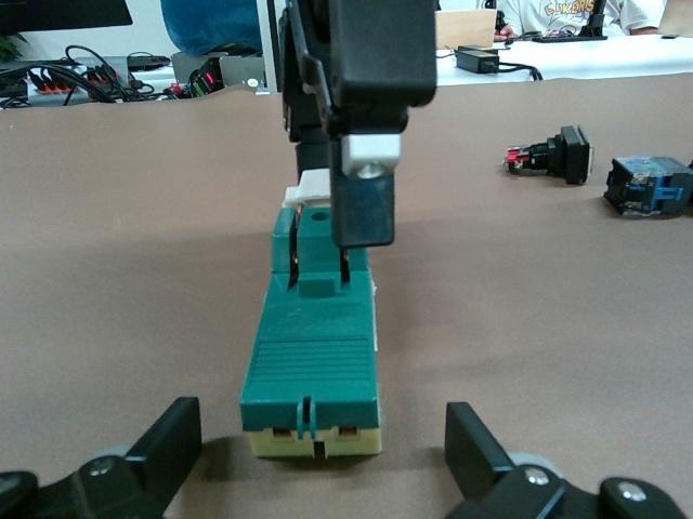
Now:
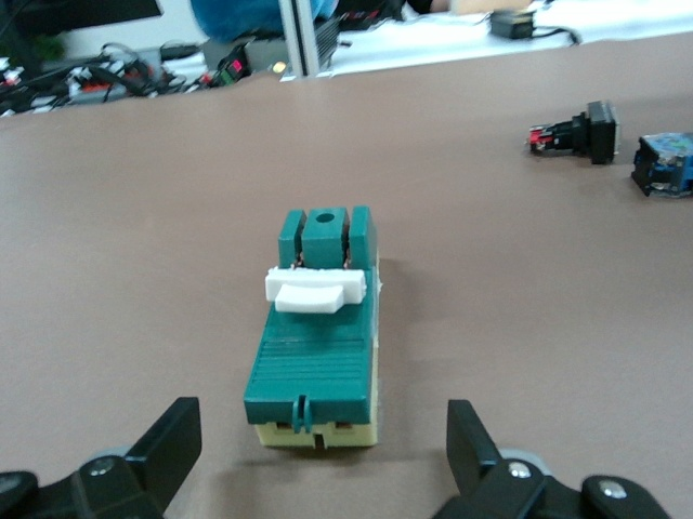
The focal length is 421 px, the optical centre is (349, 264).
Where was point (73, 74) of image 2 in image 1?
[30, 74]
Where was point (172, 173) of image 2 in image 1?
[142, 176]
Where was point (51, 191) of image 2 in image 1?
[3, 189]
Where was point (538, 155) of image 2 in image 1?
[515, 174]
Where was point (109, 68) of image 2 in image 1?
[72, 71]
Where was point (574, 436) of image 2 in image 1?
[583, 440]
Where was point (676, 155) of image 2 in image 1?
[648, 175]
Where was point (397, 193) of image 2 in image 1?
hidden
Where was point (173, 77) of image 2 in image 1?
[142, 85]
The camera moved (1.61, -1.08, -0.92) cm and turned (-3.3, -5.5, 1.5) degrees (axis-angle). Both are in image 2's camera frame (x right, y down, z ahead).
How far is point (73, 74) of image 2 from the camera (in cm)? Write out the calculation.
In image 1: (30, 74)
Lens distortion: small
Without the rotation = (30, 74) rotated by (3.3, 5.5, -1.5) degrees = (77, 65)
Shift in y = 65 − 74 = -9 px, too small to triangulate
Depth by eye ≈ 75.6 cm
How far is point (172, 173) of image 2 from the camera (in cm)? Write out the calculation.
In image 1: (142, 176)
Lens distortion: small
Without the rotation = (142, 176) rotated by (3.3, 5.5, -1.5) degrees = (185, 159)
Shift in y = 159 − 173 = -14 px
Pixels from centre = 159 − 264 = -105 px
Depth = (focal length × move down − pixels from centre × move ahead) ÷ shift = (421 × (-1.08) − (-105) × (-0.92)) ÷ (-14) = (-454.68 − 96.6) ÷ (-14) = -551.28 ÷ (-14) = 39.4 cm
